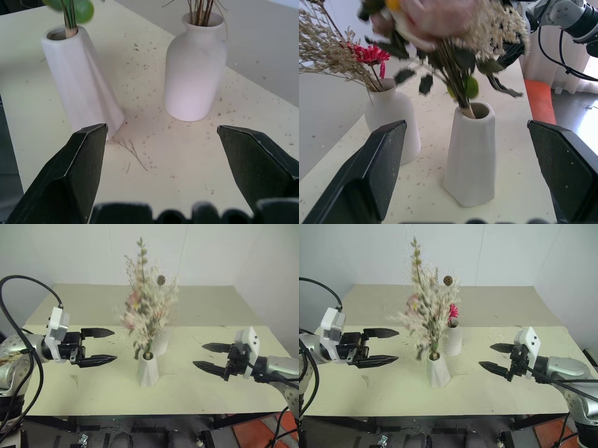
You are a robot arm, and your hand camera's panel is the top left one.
Measure the width of the rounded vase at (193, 79) from the image. Measure in inches. 3.0 inches.
Depth reading at the rounded vase at (193, 79) in inches? 9.2 inches.
How far does the camera sit from the cone vase at (82, 79) in inches? 7.6 inches.
Roughly how far is the rounded vase at (193, 79) from the cone vase at (82, 79) in the actual scene in inches? 5.2 inches.
